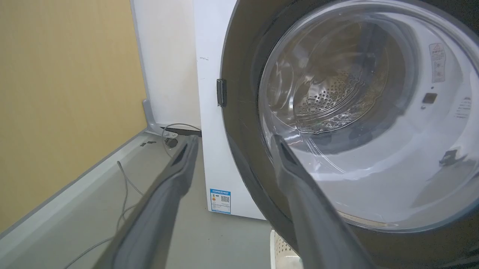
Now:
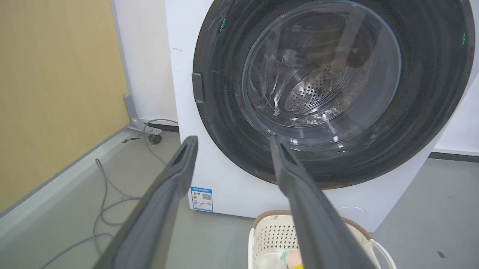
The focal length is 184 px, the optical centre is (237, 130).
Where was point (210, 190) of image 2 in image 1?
[229, 192]
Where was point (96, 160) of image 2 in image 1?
[118, 162]
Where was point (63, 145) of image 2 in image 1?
[87, 148]
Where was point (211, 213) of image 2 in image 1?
[229, 215]
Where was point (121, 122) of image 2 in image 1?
[139, 126]
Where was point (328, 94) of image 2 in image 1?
[344, 98]
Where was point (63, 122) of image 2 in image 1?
[88, 127]
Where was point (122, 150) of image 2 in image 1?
[140, 153]
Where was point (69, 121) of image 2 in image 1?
[93, 126]
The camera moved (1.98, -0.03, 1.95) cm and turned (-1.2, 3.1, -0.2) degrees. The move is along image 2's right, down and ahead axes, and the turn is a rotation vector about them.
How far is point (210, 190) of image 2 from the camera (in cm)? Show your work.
In image 1: (229, 192)
Lens distortion: small
Without the rotation = (229, 192) rotated by (1.2, -3.1, 0.2) degrees = (219, 188)
Parallax in x = 219 - 210 = 9 px, too small to triangulate
Estimated depth ≈ 56.2 cm
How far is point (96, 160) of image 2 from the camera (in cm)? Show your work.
In image 1: (118, 162)
Lens distortion: small
Without the rotation = (118, 162) rotated by (1.2, -3.1, 0.2) degrees = (104, 159)
Parallax in x = 104 - 96 = 8 px, too small to triangulate
Estimated depth ≈ 85.1 cm
